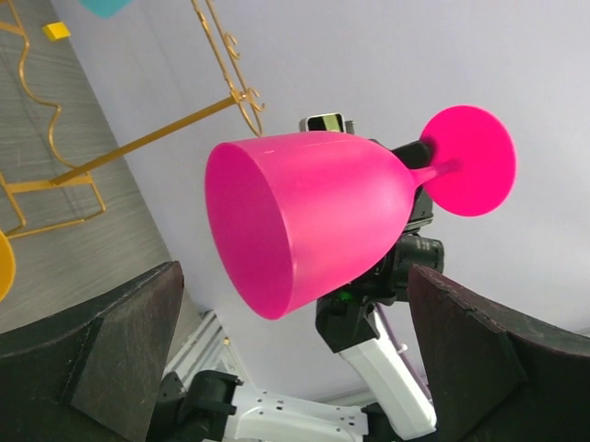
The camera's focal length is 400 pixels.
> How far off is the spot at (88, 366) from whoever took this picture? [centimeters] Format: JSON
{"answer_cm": 8.4}
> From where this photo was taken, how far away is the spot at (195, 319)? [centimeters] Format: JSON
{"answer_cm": 81.5}
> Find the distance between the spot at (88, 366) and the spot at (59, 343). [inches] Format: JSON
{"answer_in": 0.4}
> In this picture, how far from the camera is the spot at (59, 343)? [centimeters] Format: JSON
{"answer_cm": 7.5}
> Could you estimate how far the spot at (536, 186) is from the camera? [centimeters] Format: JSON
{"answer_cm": 71.4}
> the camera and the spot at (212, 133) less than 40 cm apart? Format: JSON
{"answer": false}
